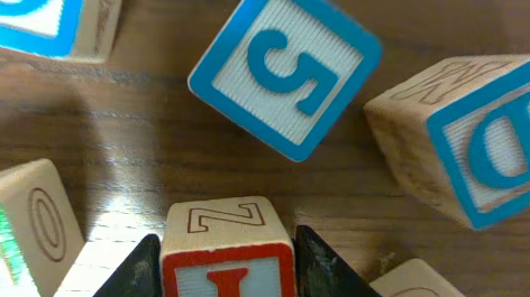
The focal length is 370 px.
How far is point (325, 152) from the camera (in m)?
0.11
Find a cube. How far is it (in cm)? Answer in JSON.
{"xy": [475, 129], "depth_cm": 7.8}
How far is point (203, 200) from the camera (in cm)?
10.9
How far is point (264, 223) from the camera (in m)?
0.09
